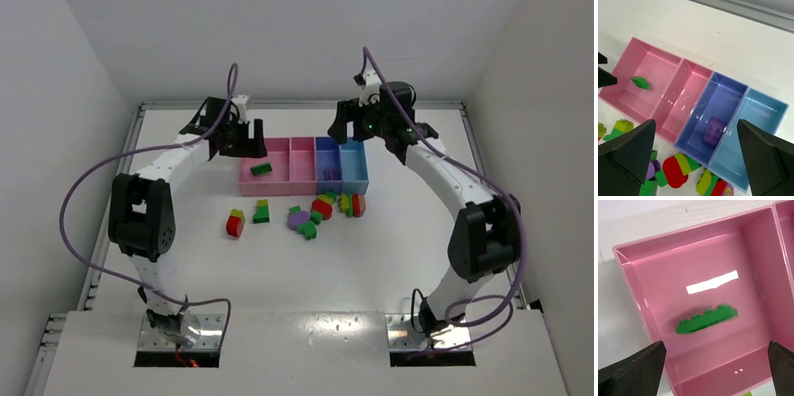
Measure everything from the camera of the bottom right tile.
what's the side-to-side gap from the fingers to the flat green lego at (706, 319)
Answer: left by 0.5 inches
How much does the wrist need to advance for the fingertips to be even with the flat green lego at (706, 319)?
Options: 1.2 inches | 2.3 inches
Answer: 2.3 inches
